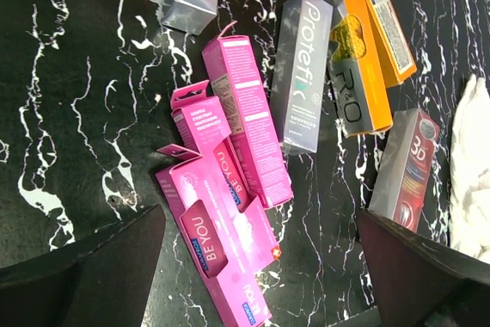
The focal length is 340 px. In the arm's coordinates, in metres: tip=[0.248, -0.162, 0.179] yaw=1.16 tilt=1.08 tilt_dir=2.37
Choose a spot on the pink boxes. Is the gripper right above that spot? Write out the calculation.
Pink boxes: pixel (219, 248)
Where the gripper would land: (156, 211)
Gap right in the image ≈ 0.047 m
Gap up in the image ≈ -0.031 m
Image right, in the arm's axes = (cos(yaw), sin(yaw)) = (cos(1.16), sin(1.16)) = (0.399, 0.917)
Image up, in the arm's axes = (-sin(yaw), cos(yaw)) = (-0.917, 0.399)
Move = gap right * image right + gap up * image up = 0.047 * (0.399, 0.917) + (-0.031) * (-0.917, 0.399) = (0.047, 0.031) m
Goal = tip + move = (0.248, -0.162) + (0.047, 0.031) = (0.295, -0.131) m
Length of the move = sqrt(0.047^2 + 0.031^2) = 0.056 m
Lined up (within 0.02 m)? 0.056 >= 0.02, so no
